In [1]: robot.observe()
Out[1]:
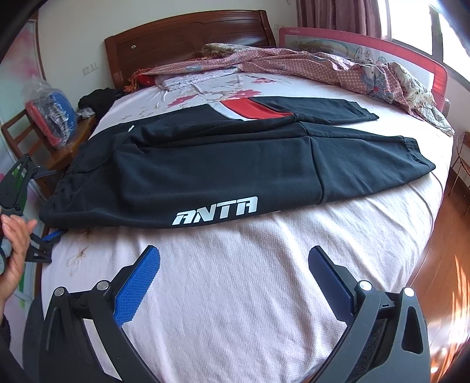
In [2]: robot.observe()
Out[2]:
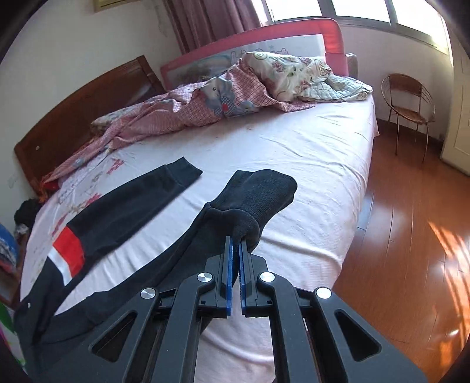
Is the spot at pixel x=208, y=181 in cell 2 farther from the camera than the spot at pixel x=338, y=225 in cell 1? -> Yes.
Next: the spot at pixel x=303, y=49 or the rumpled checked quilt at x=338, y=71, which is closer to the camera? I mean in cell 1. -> The rumpled checked quilt at x=338, y=71.
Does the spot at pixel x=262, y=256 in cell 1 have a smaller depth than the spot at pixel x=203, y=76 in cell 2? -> Yes.
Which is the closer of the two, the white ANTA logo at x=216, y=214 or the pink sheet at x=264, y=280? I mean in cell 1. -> The pink sheet.
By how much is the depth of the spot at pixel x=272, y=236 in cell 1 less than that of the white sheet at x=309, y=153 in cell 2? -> 141 mm.
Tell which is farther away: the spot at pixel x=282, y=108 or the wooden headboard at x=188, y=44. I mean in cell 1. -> The wooden headboard at x=188, y=44.
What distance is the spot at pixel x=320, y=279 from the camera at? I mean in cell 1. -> 88 mm.
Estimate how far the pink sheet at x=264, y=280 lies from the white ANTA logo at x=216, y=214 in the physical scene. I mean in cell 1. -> 90 mm.
